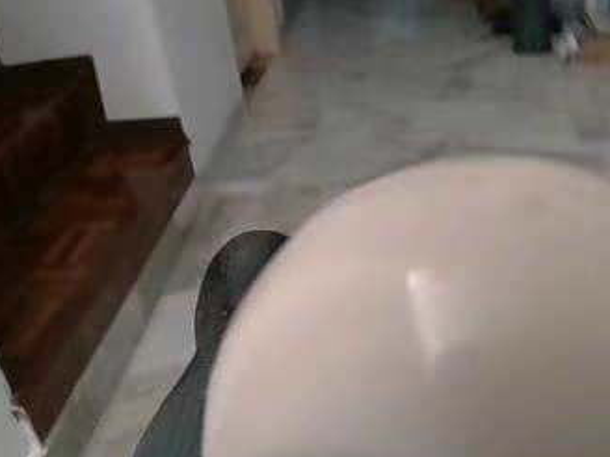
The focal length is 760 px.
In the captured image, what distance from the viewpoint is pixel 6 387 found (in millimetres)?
1014

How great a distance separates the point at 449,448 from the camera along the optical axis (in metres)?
0.052

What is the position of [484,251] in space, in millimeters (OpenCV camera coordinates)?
(14, 2, 57)

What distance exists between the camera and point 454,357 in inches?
2.10

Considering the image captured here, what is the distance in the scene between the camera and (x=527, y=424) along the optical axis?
0.171ft

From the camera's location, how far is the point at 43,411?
1.083 meters

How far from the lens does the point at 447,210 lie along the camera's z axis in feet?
0.201

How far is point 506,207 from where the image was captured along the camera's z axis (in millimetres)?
61

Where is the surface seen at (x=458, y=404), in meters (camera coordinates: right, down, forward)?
(0.011, 0.012, 0.053)

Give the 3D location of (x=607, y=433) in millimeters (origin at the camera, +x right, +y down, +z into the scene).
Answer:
(22, 15, 53)

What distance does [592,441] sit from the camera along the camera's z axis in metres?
0.053

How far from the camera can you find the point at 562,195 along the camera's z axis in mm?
62

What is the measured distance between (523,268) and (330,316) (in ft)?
0.049
